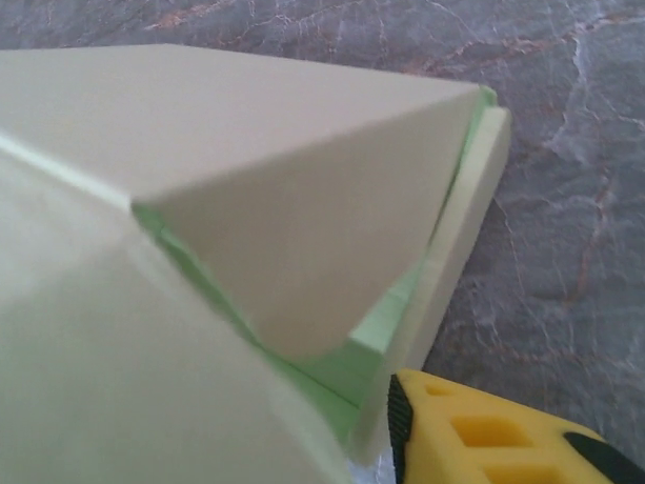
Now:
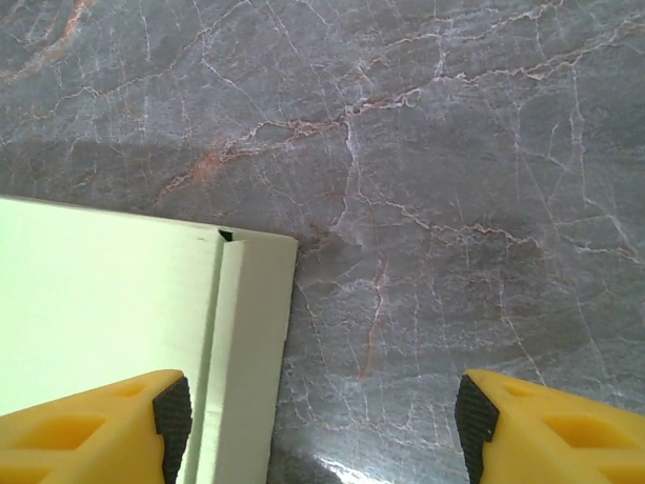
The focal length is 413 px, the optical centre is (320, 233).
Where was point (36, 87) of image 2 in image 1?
[227, 18]
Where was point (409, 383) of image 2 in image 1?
[634, 313]
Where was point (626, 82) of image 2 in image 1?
out of view
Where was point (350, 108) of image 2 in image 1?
[582, 25]
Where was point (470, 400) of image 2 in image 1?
on the gripper
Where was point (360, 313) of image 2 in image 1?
[573, 231]
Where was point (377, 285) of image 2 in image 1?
[598, 203]
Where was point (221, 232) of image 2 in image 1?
moved
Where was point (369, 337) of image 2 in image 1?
[583, 258]
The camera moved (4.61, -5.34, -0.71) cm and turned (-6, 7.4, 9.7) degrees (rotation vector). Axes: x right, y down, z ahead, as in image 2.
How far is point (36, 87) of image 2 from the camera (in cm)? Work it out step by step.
Match in image 1: (227, 18)
Lens distortion: small
Corrected for the turn = (227, 18) rotated by (6, -7.4, -9.7) degrees = (118, -26)
Shift in y = -26 - 87 = -113 px
Pixels from centre = -26 - 233 = -259 px
Depth = (focal length × move down - pixels from centre × move ahead) / shift = (413 × (-5.34) - (-259) × (-0.71)) / (-113) = (-2205.42 - 183.89) / (-113) = -2389.31 / (-113) = 21.1 cm
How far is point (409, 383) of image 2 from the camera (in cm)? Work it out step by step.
Match in image 1: (634, 313)
Lens distortion: small
Corrected for the turn = (634, 313) rotated by (6, -7.4, -9.7) degrees = (560, 220)
Shift in y = 220 - 383 = -163 px
Pixels from centre = 220 - 233 = -13 px
Depth = (focal length × move down - pixels from centre × move ahead) / shift = (413 × (-5.34) - (-13) × (-0.71)) / (-163) = (-2205.42 - 9.23) / (-163) = -2214.65 / (-163) = 13.6 cm
